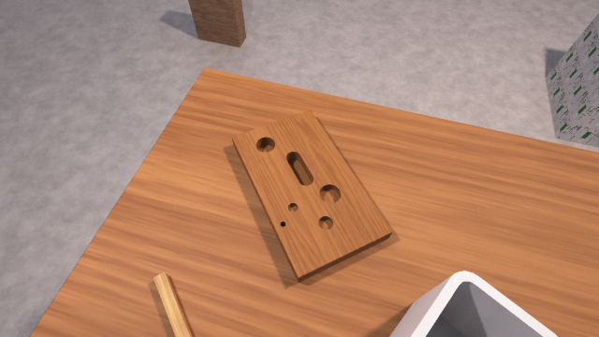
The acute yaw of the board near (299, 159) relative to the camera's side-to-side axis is 64°.
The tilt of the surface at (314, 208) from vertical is 90°.
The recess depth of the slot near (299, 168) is 1.4 cm.
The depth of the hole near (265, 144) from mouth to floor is 1.4 cm.
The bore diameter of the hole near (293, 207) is 0.9 cm.
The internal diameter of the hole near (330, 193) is 2.1 cm.
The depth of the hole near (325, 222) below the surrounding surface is 0.7 cm.
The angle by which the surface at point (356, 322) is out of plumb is 90°.
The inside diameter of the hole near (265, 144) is 2.1 cm.
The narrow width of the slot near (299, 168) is 1.6 cm.
